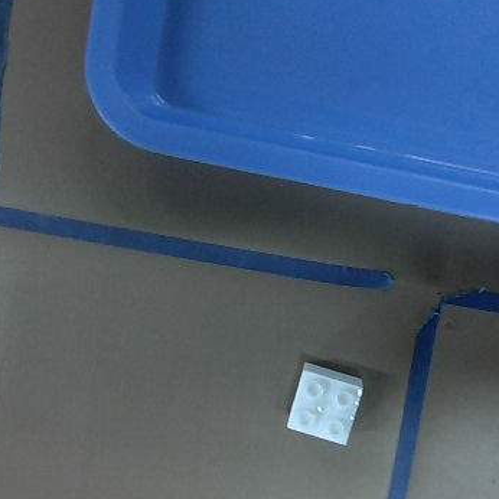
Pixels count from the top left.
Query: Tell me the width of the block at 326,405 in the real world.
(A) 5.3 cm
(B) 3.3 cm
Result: B
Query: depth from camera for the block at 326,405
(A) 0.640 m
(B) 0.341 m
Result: B
